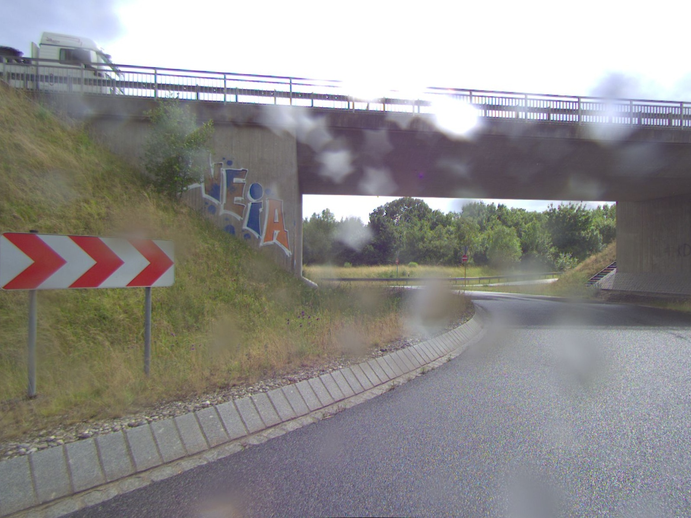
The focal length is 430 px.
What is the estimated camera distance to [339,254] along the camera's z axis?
80186 millimetres

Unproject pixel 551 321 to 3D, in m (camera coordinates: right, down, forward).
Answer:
(5.22, 1.51, 10.45)

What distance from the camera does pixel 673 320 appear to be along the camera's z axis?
1097cm

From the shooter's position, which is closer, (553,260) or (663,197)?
(663,197)

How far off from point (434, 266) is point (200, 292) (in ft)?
163

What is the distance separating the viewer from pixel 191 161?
42.0 feet

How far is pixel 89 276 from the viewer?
14.8ft

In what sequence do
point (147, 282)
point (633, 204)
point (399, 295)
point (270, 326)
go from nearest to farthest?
point (147, 282), point (270, 326), point (399, 295), point (633, 204)

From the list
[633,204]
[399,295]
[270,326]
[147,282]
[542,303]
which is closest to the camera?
[147,282]

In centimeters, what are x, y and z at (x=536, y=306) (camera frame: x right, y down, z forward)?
(657, 158, 1425)

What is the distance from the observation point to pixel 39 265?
4232 millimetres

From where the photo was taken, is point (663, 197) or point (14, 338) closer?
point (14, 338)

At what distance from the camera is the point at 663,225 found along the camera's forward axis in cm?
2368

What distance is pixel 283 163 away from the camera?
48.4 feet

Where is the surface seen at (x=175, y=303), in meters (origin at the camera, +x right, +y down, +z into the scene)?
(-3.09, 0.77, 7.94)

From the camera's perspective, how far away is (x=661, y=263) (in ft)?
77.8

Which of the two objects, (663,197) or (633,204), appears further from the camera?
(633,204)

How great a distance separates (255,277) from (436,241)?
60.5m

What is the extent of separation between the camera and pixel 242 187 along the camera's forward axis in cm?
1459

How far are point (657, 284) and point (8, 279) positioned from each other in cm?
2714

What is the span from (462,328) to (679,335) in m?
4.81

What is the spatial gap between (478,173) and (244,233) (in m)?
10.3

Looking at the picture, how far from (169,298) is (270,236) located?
6.91m
